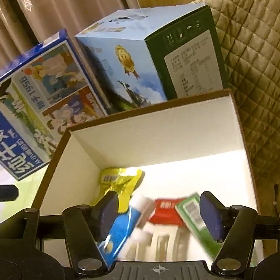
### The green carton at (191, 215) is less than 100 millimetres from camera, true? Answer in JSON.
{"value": false}

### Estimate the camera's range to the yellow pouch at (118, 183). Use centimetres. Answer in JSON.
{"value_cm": 37.7}

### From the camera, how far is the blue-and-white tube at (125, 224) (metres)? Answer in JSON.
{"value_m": 0.310}

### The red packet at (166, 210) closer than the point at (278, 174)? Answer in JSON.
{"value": true}

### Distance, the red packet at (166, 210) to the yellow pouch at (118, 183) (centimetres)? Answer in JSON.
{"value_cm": 10.9}

